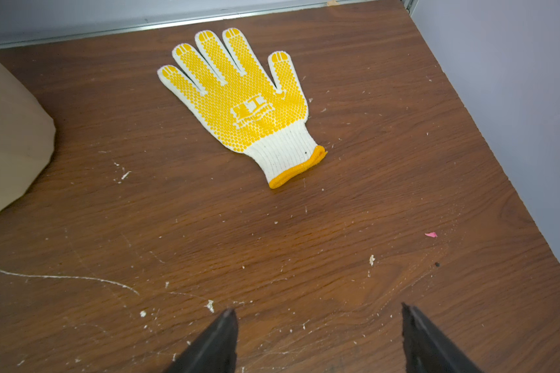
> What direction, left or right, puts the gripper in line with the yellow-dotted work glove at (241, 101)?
For the yellow-dotted work glove at (241, 101), it's left.
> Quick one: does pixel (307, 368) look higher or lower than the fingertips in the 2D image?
In the 2D image, pixel (307, 368) appears lower than the fingertips.
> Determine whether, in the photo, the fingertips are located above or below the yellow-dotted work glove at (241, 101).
The fingertips appear below the yellow-dotted work glove at (241, 101) in the photo.
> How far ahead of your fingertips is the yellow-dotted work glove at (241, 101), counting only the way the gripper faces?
That'd be 9.0in.
